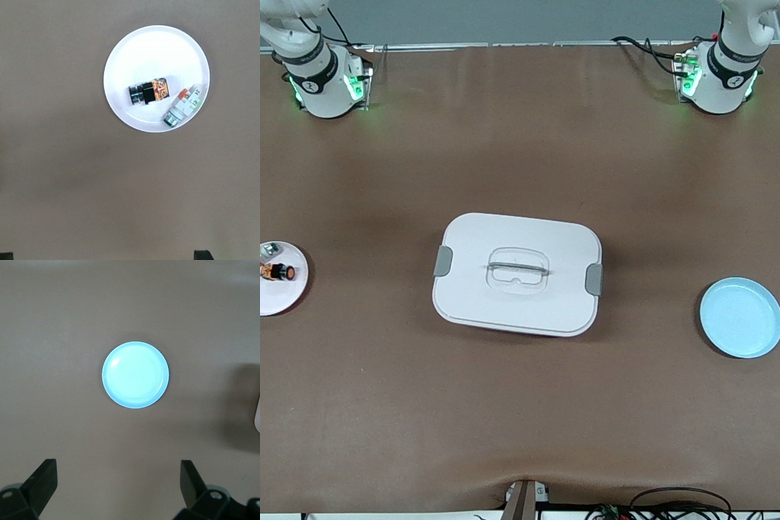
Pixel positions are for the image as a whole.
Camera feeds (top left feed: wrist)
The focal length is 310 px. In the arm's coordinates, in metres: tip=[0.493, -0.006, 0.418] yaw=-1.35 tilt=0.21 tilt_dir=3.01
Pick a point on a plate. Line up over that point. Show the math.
Plate: pixel (146, 51)
Where the gripper would land: (131, 108)
Offset right in the picture ≈ 0.027 m
Offset up in the picture ≈ 0.102 m
Picture right, in the arm's axes = (cos(yaw), sin(yaw)) = (cos(-1.35), sin(-1.35)) = (0.219, -0.976)
Picture up, in the arm's axes = (-sin(yaw), cos(yaw)) = (0.976, 0.219)
Move = offset right × picture right + offset up × picture up = 0.027 × (0.219, -0.976) + 0.102 × (0.976, 0.219) = (0.105, -0.004) m
Goal = tip + move = (0.493, -0.006) + (0.105, -0.004) = (0.598, -0.010) m
Length of the move = √(0.105² + (-0.004)²) = 0.105 m
Already lined up (within 0.02 m)? 0.105 ≥ 0.02, so no
